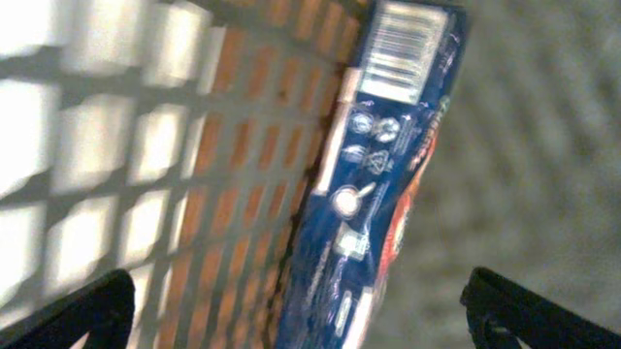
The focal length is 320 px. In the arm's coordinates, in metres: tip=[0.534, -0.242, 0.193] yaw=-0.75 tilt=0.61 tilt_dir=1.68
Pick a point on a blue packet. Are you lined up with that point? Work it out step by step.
Blue packet: at (402, 73)
Going straight down, the gripper lands at: (383, 228)
Error right in the image ≈ 0.009 m
Error up in the image ≈ 0.080 m
Image right, in the arm's axes = (cos(yaw), sin(yaw)) = (cos(-0.75), sin(-0.75)) = (0.732, -0.682)
Image up, in the arm's axes = (-sin(yaw), cos(yaw)) = (0.682, 0.732)
Move = error right * image right + error up * image up = 0.009 * (0.732, -0.682) + 0.080 * (0.682, 0.732) = (0.061, 0.052) m
New position = tip + move = (0.534, -0.242) + (0.061, 0.052) = (0.595, -0.190) m
Distance to move = sqrt(0.061^2 + 0.052^2) = 0.080 m
Lined up (within 0.02 m)? 0.080 >= 0.02, so no
